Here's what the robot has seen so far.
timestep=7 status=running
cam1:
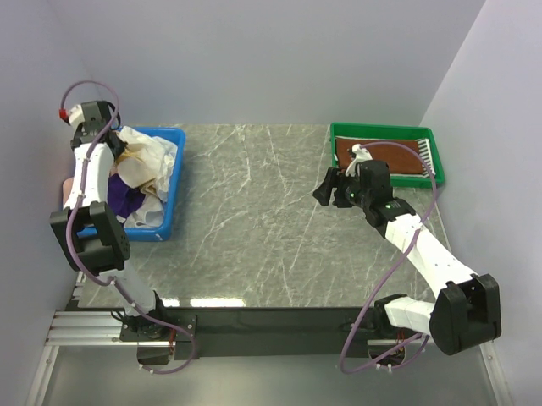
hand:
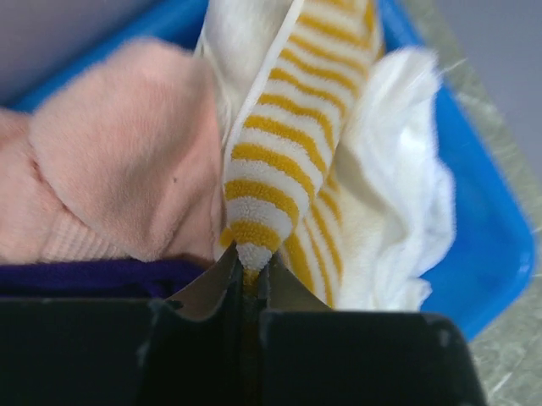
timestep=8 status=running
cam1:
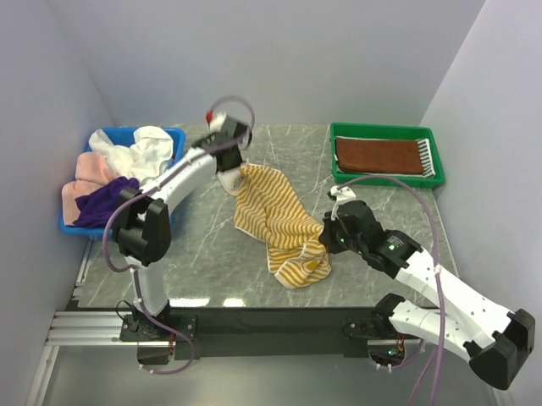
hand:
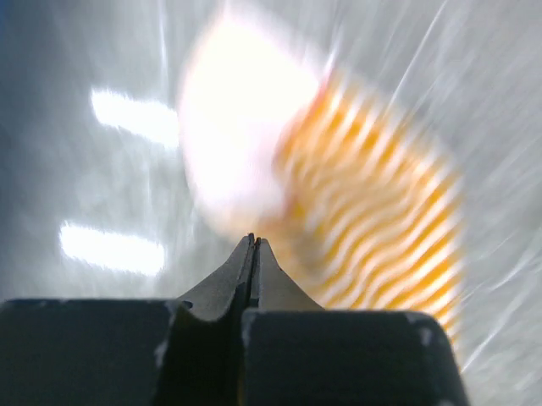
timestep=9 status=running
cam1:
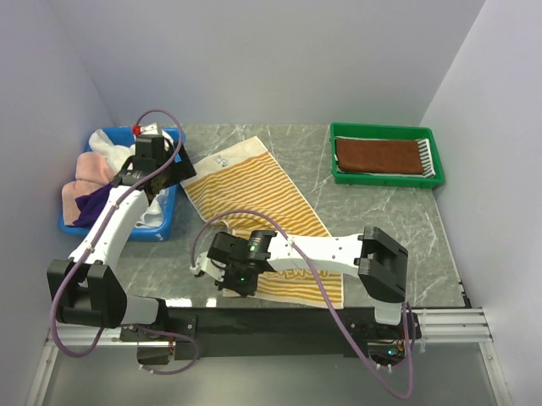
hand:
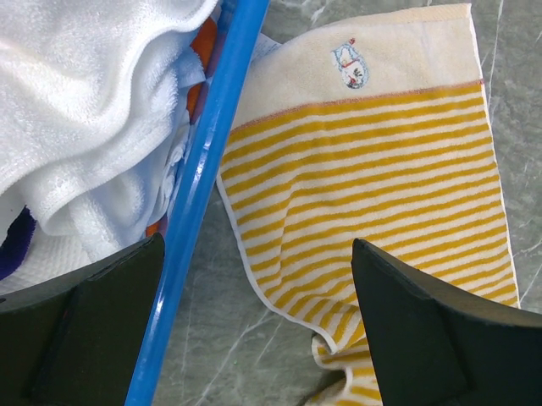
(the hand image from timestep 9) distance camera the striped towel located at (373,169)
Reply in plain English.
The estimated depth of the striped towel located at (373,169) from the camera is 36.1 cm.
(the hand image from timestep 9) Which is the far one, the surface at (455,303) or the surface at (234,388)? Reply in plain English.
Between the surface at (234,388) and the surface at (455,303), the one that lies farther from the camera is the surface at (234,388).
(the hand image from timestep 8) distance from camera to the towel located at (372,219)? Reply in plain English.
The camera sees the towel located at (372,219) at a depth of 28.9 cm.
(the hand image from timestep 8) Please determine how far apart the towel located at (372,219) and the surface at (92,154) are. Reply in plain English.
The towel located at (372,219) and the surface at (92,154) are 23.3 cm apart.
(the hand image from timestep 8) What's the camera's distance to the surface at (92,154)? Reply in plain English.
Looking through the camera, the surface at (92,154) is about 24.8 cm away.
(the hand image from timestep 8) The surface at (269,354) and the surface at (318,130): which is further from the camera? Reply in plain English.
In terms of distance to the camera, between the surface at (269,354) and the surface at (318,130) the larger belongs to the surface at (318,130).
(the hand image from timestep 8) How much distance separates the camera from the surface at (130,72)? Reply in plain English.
The range from the camera to the surface at (130,72) is 24.4 cm.
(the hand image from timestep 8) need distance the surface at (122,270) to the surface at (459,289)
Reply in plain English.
Going straight from the surface at (122,270) to the surface at (459,289) covers 30.3 cm.
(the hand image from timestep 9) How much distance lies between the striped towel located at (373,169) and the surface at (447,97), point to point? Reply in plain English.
The Euclidean distance from the striped towel located at (373,169) to the surface at (447,97) measures 12.7 cm.
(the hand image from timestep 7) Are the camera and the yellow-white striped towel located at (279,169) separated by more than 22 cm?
no
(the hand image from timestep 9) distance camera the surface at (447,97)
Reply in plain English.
The camera sees the surface at (447,97) at a depth of 38.1 cm.
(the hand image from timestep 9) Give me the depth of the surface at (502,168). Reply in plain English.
The photo places the surface at (502,168) at a depth of 40.9 cm.
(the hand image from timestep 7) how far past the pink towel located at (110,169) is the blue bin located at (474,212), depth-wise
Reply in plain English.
Seen from the camera, the blue bin located at (474,212) lies further off than the pink towel located at (110,169) by about 12.7 cm.
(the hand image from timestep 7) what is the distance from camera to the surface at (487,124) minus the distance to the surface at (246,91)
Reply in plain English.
The range offset of the surface at (487,124) beyond the surface at (246,91) is 19.4 cm.
